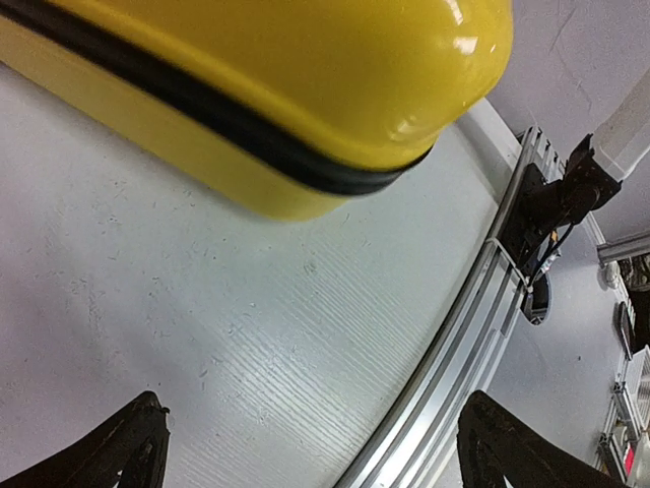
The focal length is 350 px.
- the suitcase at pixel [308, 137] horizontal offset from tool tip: left by 3 mm
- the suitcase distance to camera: 176 mm
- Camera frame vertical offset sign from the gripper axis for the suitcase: up
